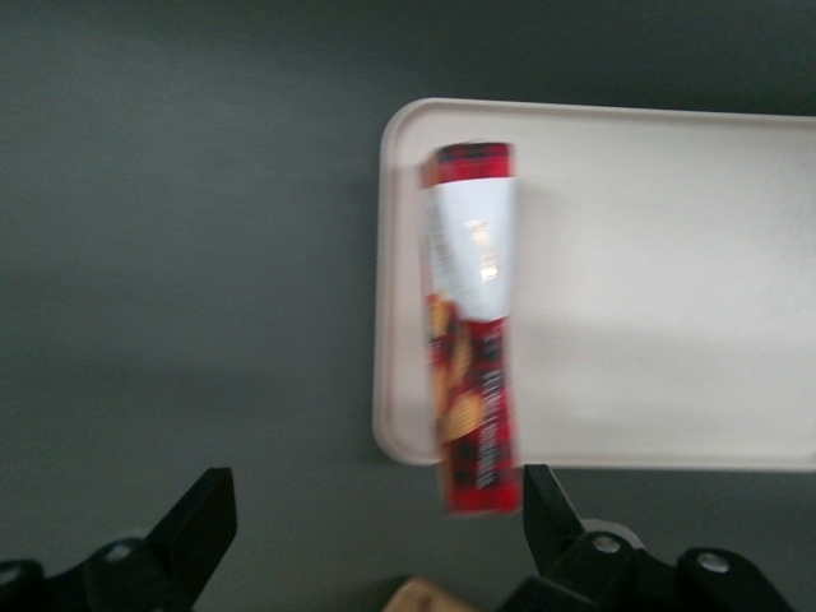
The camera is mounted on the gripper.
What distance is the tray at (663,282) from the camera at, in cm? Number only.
36.7
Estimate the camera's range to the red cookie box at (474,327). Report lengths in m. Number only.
0.258
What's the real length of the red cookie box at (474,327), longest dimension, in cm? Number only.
19.6
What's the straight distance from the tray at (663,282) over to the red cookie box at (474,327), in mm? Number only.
191
